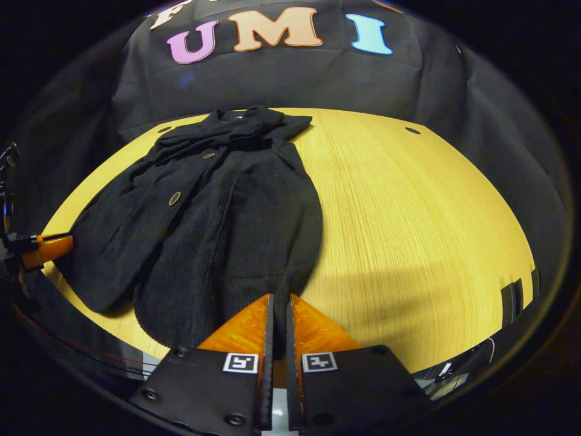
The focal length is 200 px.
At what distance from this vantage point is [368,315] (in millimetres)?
131

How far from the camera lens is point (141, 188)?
0.789ft

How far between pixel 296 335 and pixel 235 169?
23.8cm

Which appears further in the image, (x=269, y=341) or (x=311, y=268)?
(x=311, y=268)

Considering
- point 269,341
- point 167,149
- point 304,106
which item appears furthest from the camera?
point 304,106

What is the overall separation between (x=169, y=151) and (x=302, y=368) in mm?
397

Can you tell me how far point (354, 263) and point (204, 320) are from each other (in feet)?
0.44

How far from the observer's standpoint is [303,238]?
183 mm

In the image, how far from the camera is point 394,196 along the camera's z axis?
0.783ft

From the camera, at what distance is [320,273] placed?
0.529 ft

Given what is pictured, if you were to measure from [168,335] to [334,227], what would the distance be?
19.2 centimetres

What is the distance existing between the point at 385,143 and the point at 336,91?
0.48 metres

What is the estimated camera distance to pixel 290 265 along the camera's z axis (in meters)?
0.16

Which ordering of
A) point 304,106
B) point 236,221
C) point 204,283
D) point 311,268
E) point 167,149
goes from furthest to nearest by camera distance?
point 304,106, point 167,149, point 236,221, point 311,268, point 204,283

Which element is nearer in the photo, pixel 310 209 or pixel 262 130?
pixel 310 209

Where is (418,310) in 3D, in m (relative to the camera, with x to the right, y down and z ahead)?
(0.114, 0.086, 0.129)

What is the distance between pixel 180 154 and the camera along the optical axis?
30.5 cm

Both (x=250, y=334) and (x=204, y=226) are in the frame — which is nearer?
(x=250, y=334)

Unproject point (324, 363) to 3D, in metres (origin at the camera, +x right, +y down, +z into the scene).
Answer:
(0.015, 0.064, 0.058)

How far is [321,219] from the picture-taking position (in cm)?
20.0

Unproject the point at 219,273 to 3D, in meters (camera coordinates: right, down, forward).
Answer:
(-0.058, 0.051, 0.151)

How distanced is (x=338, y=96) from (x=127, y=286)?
0.92m

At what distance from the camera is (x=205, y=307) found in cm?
12.1
